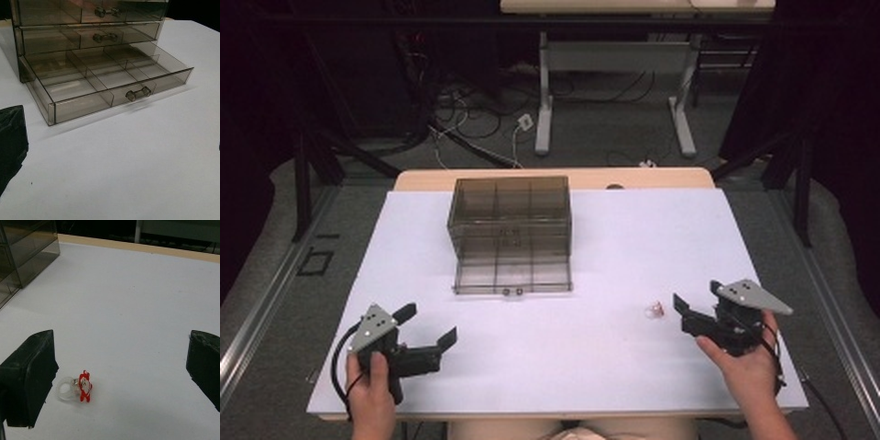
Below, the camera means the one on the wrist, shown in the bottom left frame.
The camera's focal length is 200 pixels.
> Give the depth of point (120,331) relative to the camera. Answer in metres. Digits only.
0.251
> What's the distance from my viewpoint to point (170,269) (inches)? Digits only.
14.3
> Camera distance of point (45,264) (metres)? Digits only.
0.356
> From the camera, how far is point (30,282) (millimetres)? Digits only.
325
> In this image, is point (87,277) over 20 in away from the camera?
Nope.
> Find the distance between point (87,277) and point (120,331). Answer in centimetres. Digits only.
13.9
